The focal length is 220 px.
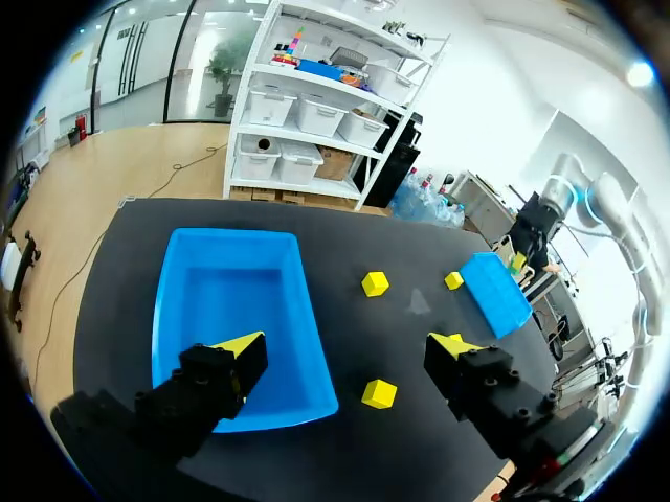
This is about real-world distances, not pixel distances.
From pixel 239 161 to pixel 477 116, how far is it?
2561mm

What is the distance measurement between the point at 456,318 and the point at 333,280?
0.932 feet

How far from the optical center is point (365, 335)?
1.037ft

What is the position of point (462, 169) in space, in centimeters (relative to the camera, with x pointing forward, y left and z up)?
(239.5, -150.1, 110.5)

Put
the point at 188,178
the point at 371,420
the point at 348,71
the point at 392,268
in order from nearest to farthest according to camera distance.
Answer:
the point at 371,420
the point at 392,268
the point at 348,71
the point at 188,178

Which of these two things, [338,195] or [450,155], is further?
[450,155]

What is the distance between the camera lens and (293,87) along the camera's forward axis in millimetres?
1309

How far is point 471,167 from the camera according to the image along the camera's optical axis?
7.869ft

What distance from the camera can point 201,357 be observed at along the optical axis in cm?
6.3

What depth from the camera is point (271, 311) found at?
28.0cm

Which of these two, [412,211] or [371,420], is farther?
[412,211]

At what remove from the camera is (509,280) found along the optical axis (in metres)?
0.528

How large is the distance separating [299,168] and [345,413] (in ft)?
5.037

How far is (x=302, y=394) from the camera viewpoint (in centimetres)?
22.1

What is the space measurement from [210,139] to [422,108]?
2.227 m

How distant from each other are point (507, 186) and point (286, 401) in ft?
11.797

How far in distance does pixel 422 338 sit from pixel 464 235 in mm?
542

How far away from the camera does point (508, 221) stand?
2.320 metres

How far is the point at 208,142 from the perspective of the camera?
1771mm

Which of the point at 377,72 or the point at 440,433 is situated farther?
the point at 377,72

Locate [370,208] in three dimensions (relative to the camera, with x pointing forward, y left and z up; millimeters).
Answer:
(2038, -233, 445)

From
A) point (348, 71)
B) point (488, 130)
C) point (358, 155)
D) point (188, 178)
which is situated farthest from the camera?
point (488, 130)

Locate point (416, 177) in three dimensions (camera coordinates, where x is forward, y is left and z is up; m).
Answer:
(2.042, -0.712, 0.792)
